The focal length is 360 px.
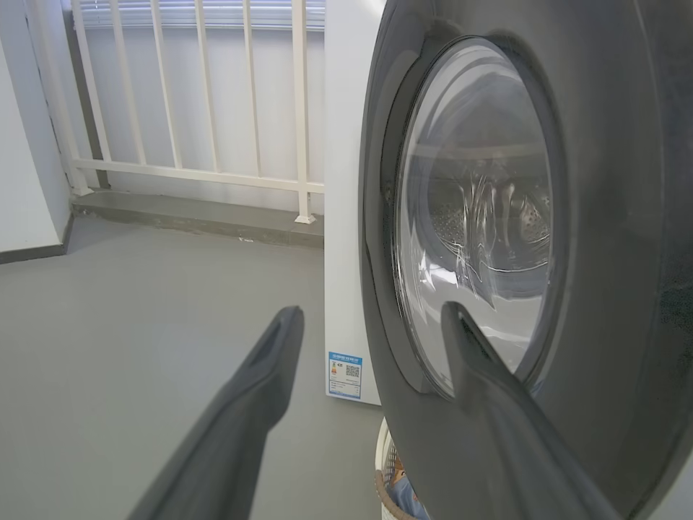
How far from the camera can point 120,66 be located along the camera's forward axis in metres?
1.360

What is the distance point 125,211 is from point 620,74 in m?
1.742

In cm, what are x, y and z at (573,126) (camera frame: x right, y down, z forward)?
(8.2, -4.8, 12.1)

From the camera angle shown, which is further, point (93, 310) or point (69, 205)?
point (69, 205)

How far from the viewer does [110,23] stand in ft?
4.290

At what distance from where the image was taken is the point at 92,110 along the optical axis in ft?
4.873

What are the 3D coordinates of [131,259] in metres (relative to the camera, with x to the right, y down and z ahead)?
(-0.725, -0.002, 1.289)

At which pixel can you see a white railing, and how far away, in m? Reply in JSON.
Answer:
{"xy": [208, 108], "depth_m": 1.325}

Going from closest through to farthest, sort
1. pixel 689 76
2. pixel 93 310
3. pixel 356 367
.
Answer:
pixel 689 76, pixel 356 367, pixel 93 310

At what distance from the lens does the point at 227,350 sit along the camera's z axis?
0.861 meters

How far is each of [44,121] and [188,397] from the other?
124.8cm

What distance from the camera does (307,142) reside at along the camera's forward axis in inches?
48.98

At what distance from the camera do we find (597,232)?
0.374 ft

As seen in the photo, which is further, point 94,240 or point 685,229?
point 94,240

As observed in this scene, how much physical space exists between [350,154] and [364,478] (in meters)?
0.496

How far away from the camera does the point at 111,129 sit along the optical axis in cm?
151.7

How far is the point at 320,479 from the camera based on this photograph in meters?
0.575

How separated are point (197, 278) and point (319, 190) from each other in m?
0.494
